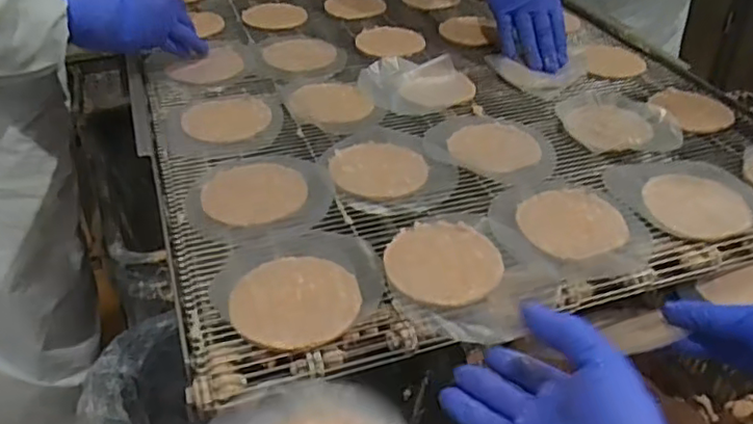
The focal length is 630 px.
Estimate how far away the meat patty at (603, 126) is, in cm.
63.4
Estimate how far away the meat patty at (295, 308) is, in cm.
43.3
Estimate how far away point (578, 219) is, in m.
0.51
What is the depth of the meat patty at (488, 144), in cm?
60.7
